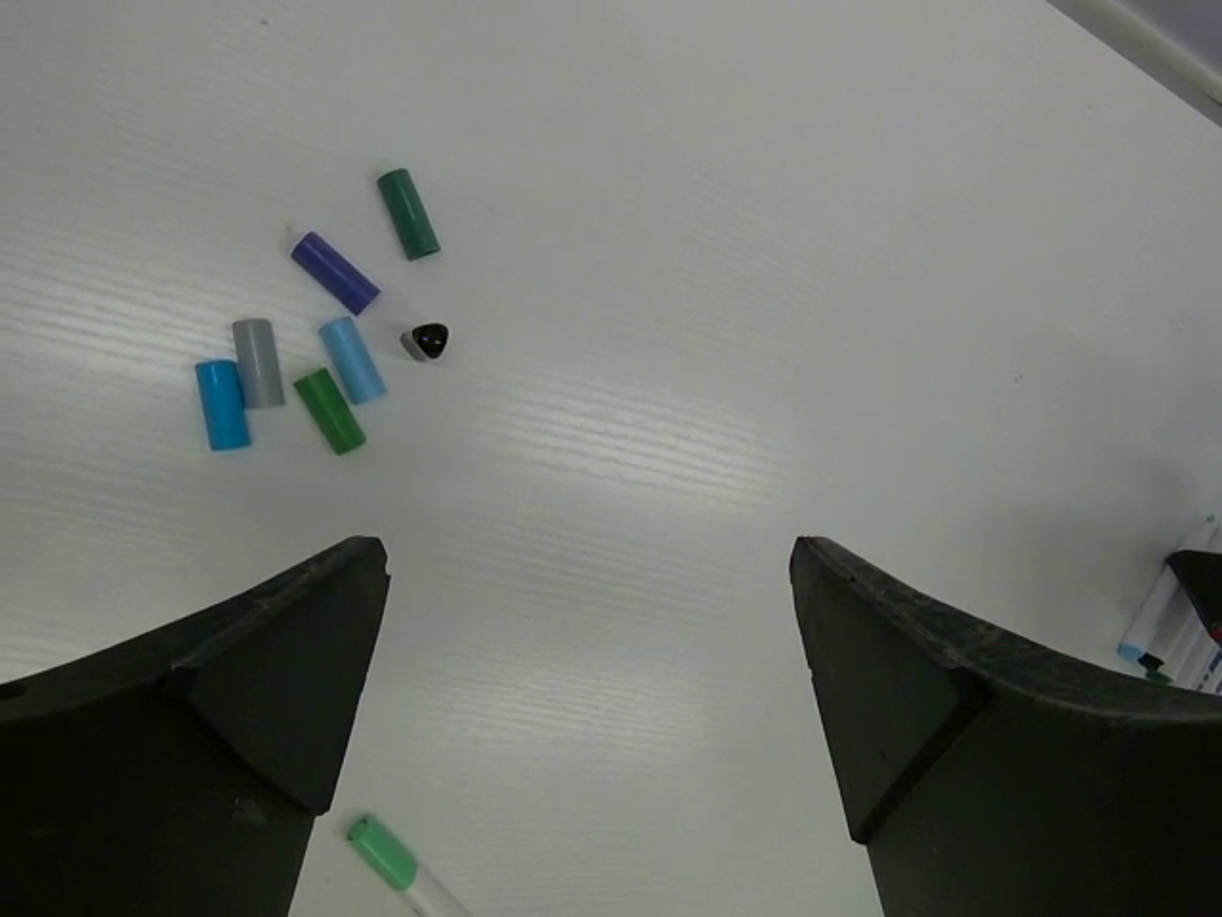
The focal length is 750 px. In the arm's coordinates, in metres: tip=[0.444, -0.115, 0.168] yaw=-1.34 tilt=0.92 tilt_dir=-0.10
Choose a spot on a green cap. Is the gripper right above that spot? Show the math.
Green cap: pixel (379, 849)
Where the gripper would land: (446, 498)
Error right in the image ≈ -0.028 m
Error up in the image ≈ -0.135 m
Image right, in the arm's axes = (cos(yaw), sin(yaw)) = (cos(-1.34), sin(-1.34)) = (0.229, -0.973)
Image up, in the arm's axes = (-sin(yaw), cos(yaw)) = (0.973, 0.229)
Move = error right × image right + error up × image up = -0.028 × (0.229, -0.973) + (-0.135) × (0.973, 0.229) = (-0.138, -0.004) m
Goal = tip + move = (0.444, -0.115) + (-0.138, -0.004) = (0.306, -0.119) m
Distance to move = √((-0.138)² + (-0.004)²) = 0.138 m
Lined up (within 0.02 m)? 0.138 ≥ 0.02, so no
